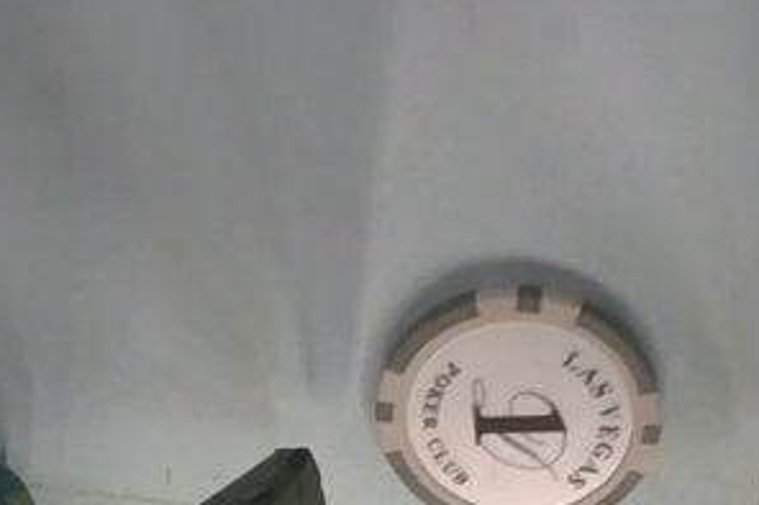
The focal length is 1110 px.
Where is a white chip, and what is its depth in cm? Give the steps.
Pixel: (514, 393)
Edges: (378, 408), (660, 408)
Size in the image = 660 - 378 = 282 px
Real size ≈ 3.9 cm
Depth = focal length × real size / size in the image = 1110 × 3.9 / 282 = 15.4 cm
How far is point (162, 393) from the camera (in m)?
0.157
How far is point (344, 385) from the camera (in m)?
0.155
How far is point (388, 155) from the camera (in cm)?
13.9
